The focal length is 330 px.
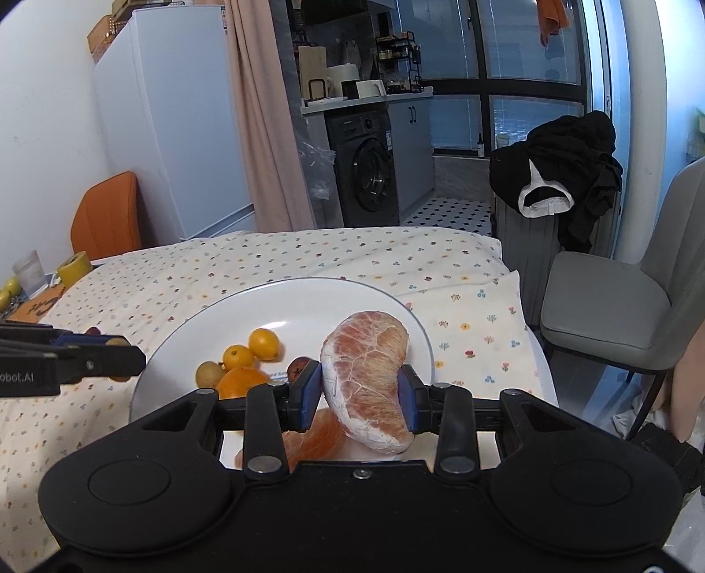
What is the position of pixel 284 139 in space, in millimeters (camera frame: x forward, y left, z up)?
(1167, 305, 597)

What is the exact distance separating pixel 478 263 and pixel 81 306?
589 mm

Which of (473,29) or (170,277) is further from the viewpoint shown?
(473,29)

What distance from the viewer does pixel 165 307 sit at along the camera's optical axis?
33.7 cm

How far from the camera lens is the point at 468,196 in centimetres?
250.6

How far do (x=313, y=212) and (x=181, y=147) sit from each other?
0.675m

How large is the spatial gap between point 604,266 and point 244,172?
128.8 centimetres

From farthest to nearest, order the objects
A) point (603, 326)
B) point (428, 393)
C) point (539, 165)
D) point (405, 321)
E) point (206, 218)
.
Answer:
point (206, 218)
point (539, 165)
point (603, 326)
point (405, 321)
point (428, 393)

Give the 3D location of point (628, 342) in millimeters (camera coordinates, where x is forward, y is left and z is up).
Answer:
(568, -613, -117)

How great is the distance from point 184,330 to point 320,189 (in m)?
1.330

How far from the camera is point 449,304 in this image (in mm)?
265

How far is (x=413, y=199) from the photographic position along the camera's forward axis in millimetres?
2338

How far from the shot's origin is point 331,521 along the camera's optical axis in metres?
0.043

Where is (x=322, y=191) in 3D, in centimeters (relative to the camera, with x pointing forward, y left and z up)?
(147.7, 18.6, 46.6)

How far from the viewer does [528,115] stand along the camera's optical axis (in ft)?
6.531

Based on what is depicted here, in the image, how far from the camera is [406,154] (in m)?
2.118

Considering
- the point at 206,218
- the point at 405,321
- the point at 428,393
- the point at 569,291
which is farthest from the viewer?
the point at 206,218

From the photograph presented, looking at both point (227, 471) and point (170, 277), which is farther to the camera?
point (170, 277)

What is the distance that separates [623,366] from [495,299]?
63.6cm

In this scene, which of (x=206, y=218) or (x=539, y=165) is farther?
(x=206, y=218)

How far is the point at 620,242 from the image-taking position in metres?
0.824

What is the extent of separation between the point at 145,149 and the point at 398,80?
209.1 centimetres

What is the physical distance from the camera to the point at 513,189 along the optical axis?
899 mm
